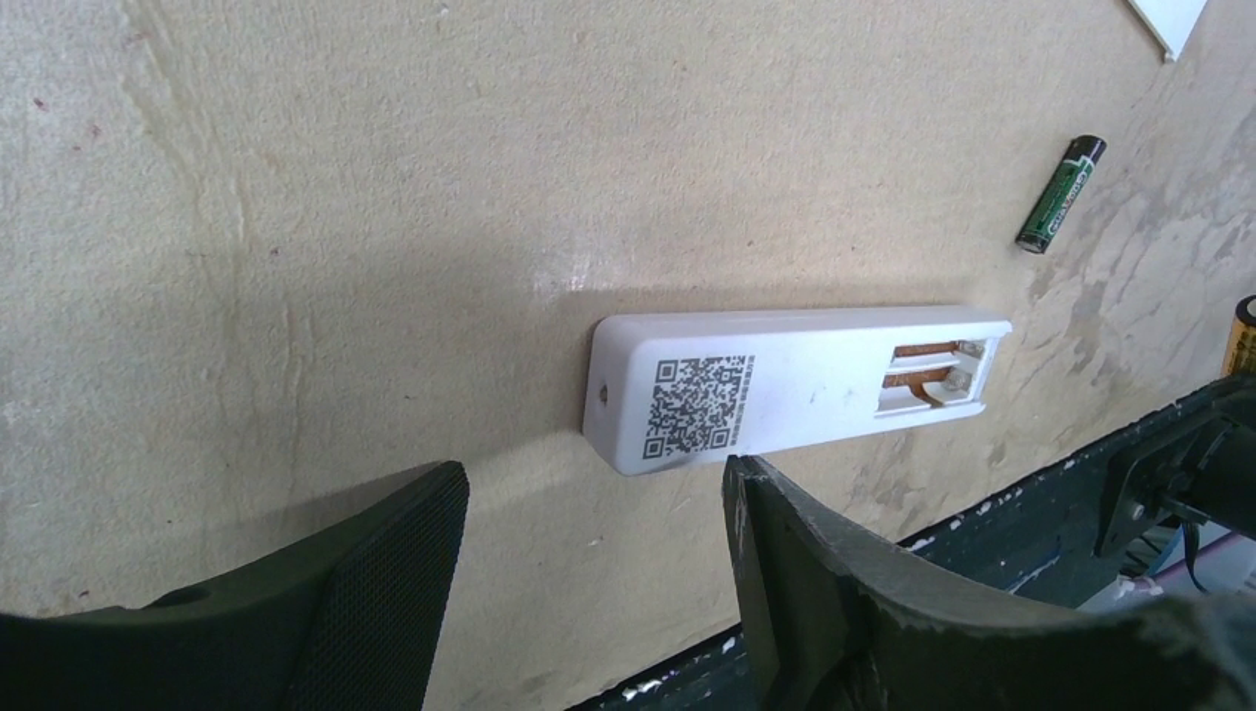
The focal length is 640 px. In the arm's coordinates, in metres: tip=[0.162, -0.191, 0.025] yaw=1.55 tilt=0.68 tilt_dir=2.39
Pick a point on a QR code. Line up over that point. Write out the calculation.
QR code: at (699, 384)
Spot straight below the gripper: (590, 452)
Gap right in the picture ≈ 0.024 m
Gap up in the picture ≈ 0.017 m
Picture right, in the arm's axes = (cos(yaw), sin(yaw)) = (cos(1.55), sin(1.55)) = (0.021, 1.000)
Picture up, in the arm's axes = (-sin(yaw), cos(yaw)) = (-1.000, 0.021)
Move = gap right * picture right + gap up * picture up = 0.024 * (0.021, 1.000) + 0.017 * (-1.000, 0.021) = (-0.016, 0.024) m
Target = tip + move = (0.162, -0.191) + (-0.016, 0.024) = (0.146, -0.167) m
Length of the move = sqrt((-0.016)^2 + 0.024^2) = 0.029 m
Lined up before the move (within 0.02 m)? 0.029 >= 0.02, so no
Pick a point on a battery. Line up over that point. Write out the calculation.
Battery: at (1074, 169)
Spot straight below the gripper: (590, 452)
Gap right in the picture ≈ 0.192 m
Gap up in the picture ≈ 0.063 m
Picture right, in the arm's axes = (cos(yaw), sin(yaw)) = (cos(1.55), sin(1.55)) = (0.021, 1.000)
Picture up, in the arm's axes = (-sin(yaw), cos(yaw)) = (-1.000, 0.021)
Move = gap right * picture right + gap up * picture up = 0.192 * (0.021, 1.000) + 0.063 * (-1.000, 0.021) = (-0.059, 0.193) m
Target = tip + move = (0.162, -0.191) + (-0.059, 0.193) = (0.103, 0.002) m
Length of the move = sqrt((-0.059)^2 + 0.193^2) = 0.202 m
Lined up before the move (within 0.02 m)? 0.202 >= 0.02, so no
